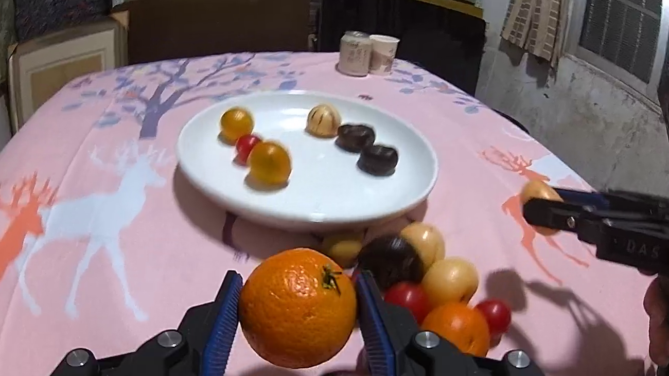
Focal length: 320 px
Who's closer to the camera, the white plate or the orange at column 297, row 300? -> orange
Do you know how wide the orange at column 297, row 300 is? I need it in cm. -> 4.2
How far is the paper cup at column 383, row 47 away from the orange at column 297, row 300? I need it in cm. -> 64.2
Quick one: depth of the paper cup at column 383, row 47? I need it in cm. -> 59.9
